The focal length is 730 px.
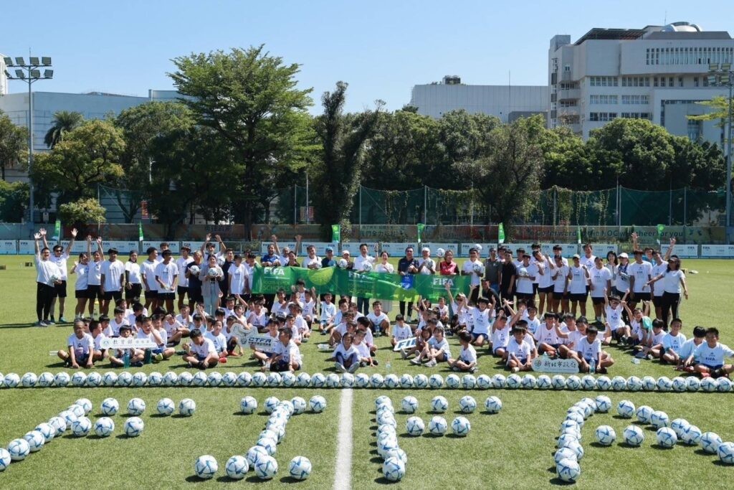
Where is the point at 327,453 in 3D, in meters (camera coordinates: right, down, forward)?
(-0.50, 2.64, 9.20)

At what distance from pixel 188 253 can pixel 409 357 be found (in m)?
7.14

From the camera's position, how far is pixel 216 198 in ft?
189

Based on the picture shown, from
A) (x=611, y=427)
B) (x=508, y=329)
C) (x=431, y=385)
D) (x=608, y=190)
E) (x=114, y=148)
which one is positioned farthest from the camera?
(x=114, y=148)

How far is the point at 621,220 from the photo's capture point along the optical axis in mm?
53938

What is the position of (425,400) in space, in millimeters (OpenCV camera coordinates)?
(948, 2525, 11781)

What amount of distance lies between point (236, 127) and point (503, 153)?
20.9 m

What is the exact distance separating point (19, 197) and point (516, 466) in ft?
229

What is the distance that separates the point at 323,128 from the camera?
55438 millimetres

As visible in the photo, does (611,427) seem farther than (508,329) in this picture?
No

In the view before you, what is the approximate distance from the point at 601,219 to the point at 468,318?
130 feet

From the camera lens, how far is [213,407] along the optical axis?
11344 mm

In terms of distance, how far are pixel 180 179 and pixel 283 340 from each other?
46964mm

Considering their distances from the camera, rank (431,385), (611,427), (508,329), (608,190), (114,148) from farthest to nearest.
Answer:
(114,148) > (608,190) > (508,329) > (431,385) > (611,427)

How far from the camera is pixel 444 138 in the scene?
215ft

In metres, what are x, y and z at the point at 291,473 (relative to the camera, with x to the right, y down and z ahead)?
(-0.86, 2.59, 8.25)

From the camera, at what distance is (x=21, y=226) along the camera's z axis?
193 feet

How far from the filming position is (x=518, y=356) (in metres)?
14.2

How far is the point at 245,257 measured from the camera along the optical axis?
19562mm

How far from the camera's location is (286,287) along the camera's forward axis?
1997cm

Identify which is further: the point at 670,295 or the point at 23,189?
the point at 23,189

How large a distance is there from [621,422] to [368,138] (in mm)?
46991

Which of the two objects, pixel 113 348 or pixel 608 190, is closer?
pixel 113 348
